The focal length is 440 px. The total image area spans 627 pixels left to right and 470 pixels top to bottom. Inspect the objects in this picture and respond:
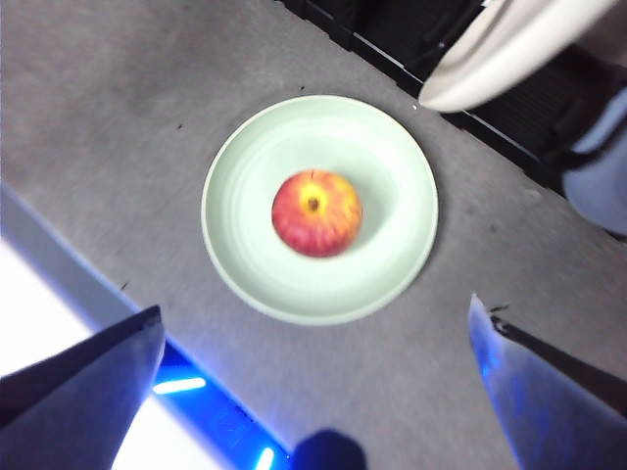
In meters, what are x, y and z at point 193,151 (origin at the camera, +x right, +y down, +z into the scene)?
(-0.119, -0.077, 0.414)

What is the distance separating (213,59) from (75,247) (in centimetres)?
21.8

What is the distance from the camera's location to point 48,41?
44.5 cm

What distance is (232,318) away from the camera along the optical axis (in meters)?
0.386

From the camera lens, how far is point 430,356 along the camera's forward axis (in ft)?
1.208

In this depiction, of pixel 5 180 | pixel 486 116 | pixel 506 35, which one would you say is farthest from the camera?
pixel 5 180

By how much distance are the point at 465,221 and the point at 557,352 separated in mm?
292

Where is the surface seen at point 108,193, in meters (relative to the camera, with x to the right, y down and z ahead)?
(-0.199, -0.037, 0.414)

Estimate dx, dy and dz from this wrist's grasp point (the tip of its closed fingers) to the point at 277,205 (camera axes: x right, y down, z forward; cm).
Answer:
(-3.3, -4.7, 19.9)

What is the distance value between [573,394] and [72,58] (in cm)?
50.5

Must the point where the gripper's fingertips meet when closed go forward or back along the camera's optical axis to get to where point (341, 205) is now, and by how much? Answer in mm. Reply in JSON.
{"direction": "forward", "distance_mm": 191}

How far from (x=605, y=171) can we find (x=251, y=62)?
0.323 meters

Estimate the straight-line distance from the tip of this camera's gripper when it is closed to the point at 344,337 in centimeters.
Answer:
25.1

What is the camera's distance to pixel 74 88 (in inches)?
17.10

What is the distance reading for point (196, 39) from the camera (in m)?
0.432

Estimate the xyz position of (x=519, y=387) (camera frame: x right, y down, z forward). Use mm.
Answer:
(43, 34, 97)

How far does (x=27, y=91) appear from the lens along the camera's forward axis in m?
0.438

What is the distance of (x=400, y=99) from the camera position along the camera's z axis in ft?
1.335

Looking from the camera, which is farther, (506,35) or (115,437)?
(506,35)

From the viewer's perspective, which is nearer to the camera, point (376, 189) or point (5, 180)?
point (376, 189)

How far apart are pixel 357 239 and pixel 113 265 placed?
22.2 centimetres

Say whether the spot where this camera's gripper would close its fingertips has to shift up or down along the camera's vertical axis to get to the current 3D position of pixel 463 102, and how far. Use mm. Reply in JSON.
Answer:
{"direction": "up", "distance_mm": 108}

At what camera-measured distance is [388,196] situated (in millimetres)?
389

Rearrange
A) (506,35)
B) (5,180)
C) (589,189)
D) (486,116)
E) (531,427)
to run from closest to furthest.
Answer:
(531,427) < (506,35) < (589,189) < (486,116) < (5,180)

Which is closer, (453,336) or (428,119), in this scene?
(453,336)

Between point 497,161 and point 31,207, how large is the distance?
430 mm

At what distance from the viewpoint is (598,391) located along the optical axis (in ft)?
0.283
